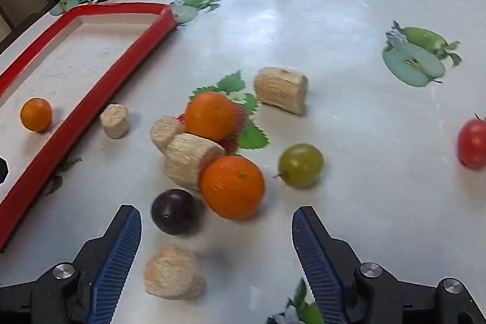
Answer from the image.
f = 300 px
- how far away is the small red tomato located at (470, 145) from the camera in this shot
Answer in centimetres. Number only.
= 14.0
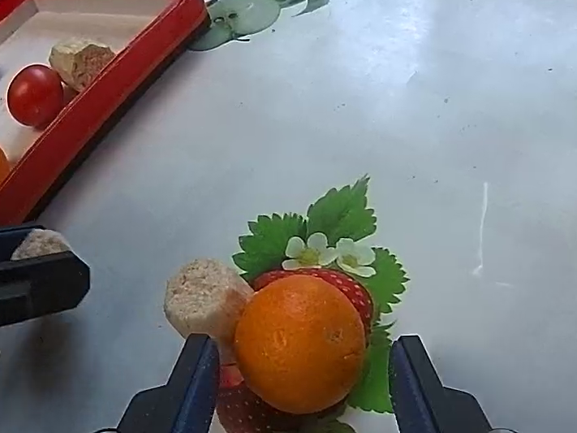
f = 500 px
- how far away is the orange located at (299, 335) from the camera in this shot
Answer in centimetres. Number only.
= 11.8
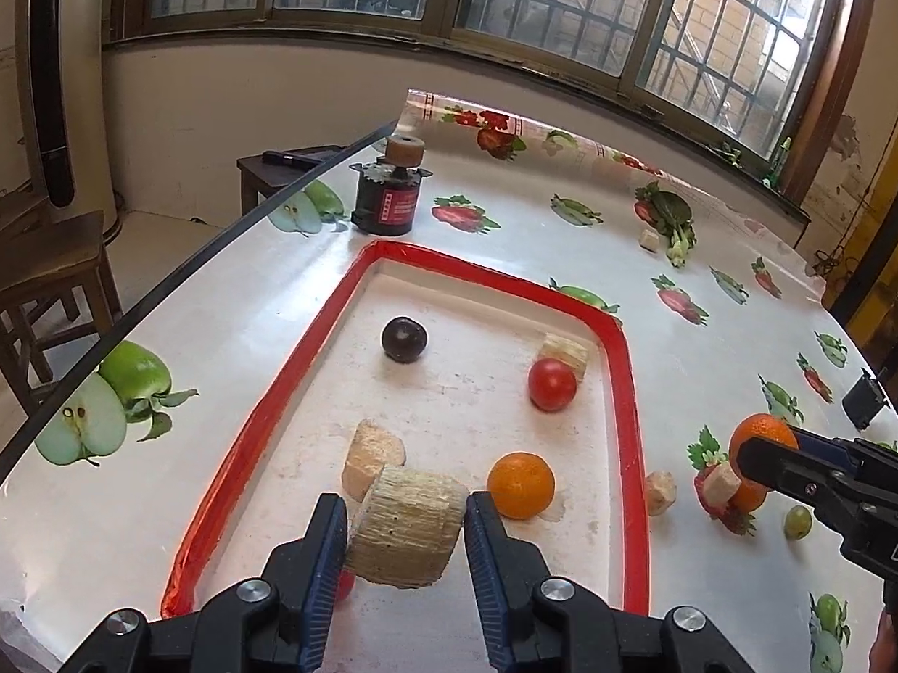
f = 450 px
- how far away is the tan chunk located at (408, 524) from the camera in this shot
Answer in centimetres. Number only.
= 11.2
